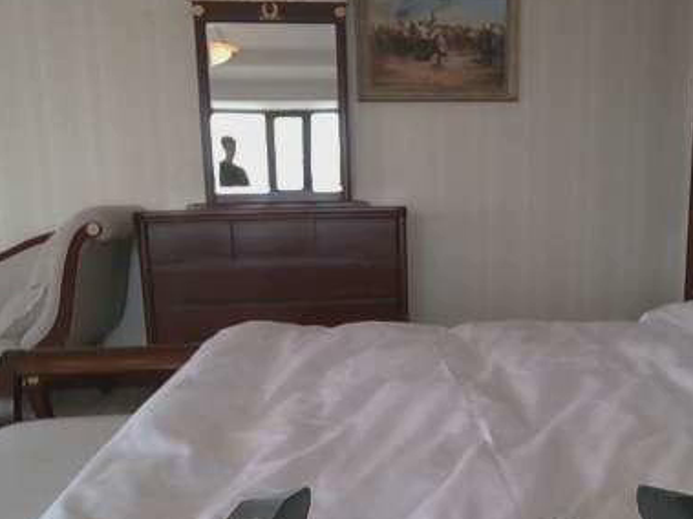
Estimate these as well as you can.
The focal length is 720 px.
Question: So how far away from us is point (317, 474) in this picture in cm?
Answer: It's 79cm away.

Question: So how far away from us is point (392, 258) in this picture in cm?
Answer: It's 323cm away.

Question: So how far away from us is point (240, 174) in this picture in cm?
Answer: It's 362cm away.

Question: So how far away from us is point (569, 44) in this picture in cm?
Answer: It's 363cm away.

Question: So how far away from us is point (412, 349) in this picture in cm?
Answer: It's 138cm away.

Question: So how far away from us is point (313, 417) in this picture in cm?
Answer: It's 103cm away.

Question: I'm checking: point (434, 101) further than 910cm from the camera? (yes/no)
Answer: No

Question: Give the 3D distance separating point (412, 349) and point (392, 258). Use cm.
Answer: Just about 186cm.

